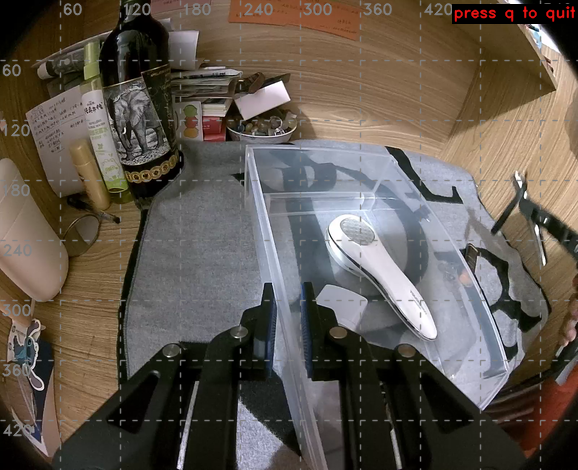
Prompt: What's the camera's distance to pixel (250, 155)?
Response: 17.5 cm or so.

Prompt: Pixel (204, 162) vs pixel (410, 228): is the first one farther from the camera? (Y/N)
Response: Y

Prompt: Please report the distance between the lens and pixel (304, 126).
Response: Close to 37.5 cm.

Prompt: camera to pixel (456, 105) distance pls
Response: Estimated at 34.4 cm.

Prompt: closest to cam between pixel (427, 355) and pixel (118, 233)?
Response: Pixel (427, 355) is in front.

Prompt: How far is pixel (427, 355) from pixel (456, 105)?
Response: 53.3 cm

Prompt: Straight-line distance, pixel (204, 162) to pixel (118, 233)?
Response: That's roughly 14.0 cm.

